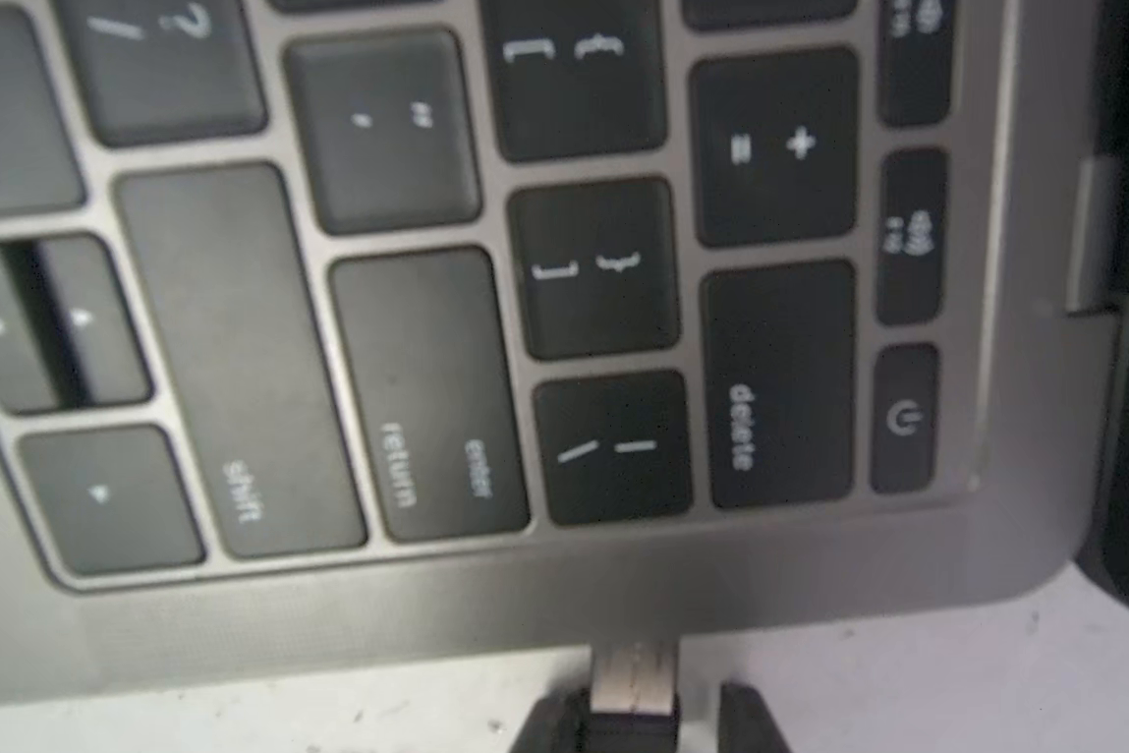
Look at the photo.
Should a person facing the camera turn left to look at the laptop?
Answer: no
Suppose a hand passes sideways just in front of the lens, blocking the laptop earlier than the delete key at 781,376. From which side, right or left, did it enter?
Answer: left
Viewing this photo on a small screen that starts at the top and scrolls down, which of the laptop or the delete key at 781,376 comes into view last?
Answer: the laptop
